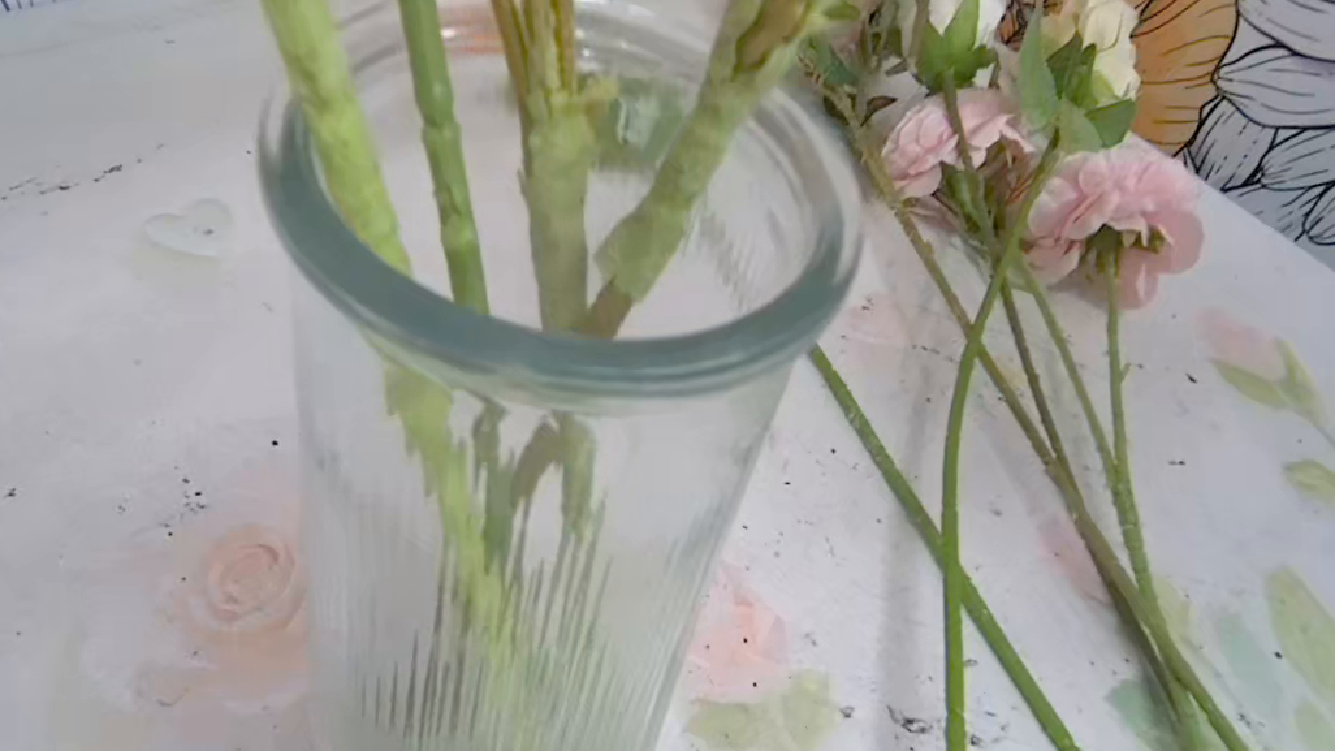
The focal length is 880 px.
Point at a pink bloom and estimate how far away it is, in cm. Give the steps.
Position in the image: (1131, 193)
Opposite edges: (1039, 196), (1200, 246)
Size in pixels = √((1200 - 1039)² + (246 - 196)²) = 169 px
Real size ≈ 7.5 cm
Depth = focal length × real size / size in pixels = 880 × 7.5 / 169 = 39.1 cm
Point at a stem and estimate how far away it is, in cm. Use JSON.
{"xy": [906, 496], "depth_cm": 34.0}
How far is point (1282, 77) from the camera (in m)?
0.548
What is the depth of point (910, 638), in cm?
30.7
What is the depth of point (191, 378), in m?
0.315
